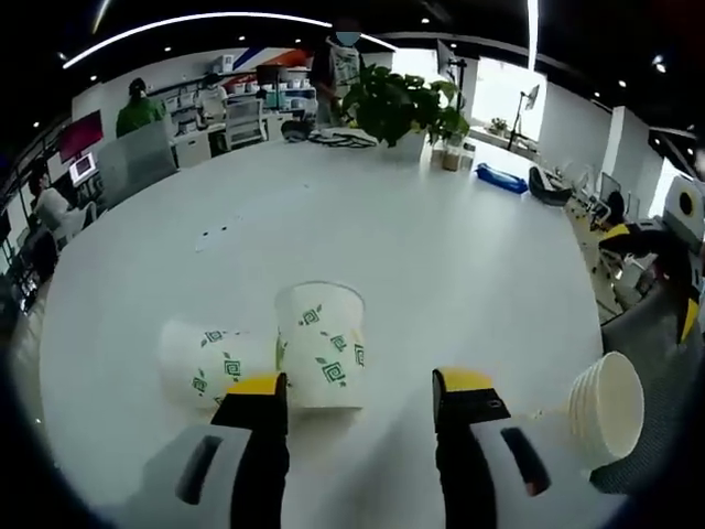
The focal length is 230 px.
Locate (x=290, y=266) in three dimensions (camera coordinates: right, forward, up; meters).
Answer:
(-0.083, 0.275, -0.003)

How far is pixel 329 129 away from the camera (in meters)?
1.08

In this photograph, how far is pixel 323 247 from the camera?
0.31 metres

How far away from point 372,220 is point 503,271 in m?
0.22

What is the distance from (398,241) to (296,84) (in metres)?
5.95

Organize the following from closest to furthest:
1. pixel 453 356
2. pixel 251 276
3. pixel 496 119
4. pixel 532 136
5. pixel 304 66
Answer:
pixel 453 356 < pixel 251 276 < pixel 496 119 < pixel 532 136 < pixel 304 66

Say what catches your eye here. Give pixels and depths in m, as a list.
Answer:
- white table (440, 252): 0.311 m
- potted plant (397, 104): 0.497 m

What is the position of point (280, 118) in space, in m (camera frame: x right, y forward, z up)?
(-1.005, 2.464, 1.876)

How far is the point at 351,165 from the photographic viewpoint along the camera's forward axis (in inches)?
23.13

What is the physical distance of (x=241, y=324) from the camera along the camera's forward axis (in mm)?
207

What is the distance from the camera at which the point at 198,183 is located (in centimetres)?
51.3

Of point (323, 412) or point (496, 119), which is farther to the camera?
point (496, 119)

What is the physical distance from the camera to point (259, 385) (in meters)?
0.09

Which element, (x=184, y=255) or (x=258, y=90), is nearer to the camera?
(x=184, y=255)

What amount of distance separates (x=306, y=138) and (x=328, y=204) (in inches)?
24.91

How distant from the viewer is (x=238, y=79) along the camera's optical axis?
3413 millimetres

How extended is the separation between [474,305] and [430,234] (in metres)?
0.14

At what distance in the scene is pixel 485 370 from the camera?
178mm
